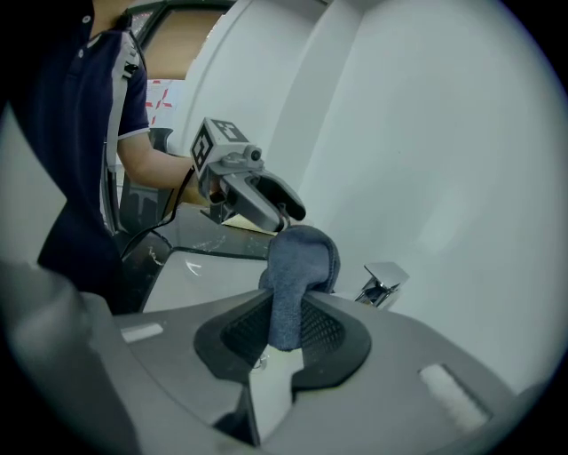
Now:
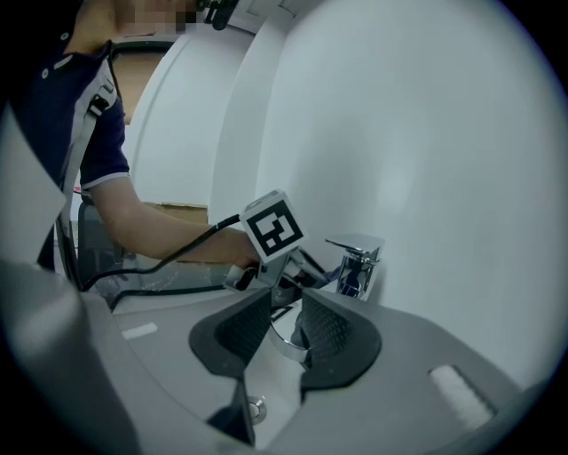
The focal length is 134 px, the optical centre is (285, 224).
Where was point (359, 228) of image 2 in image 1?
[394, 252]
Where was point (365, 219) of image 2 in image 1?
[402, 246]
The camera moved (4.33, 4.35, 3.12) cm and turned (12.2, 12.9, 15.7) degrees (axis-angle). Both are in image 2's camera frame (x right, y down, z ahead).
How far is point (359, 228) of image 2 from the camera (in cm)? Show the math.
In image 1: (394, 252)
Lens distortion: too large to triangulate
Estimated depth ≈ 21.6 cm
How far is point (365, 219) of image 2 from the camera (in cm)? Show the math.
In image 1: (402, 246)
Lens distortion: too large to triangulate
Estimated depth ≈ 20.8 cm
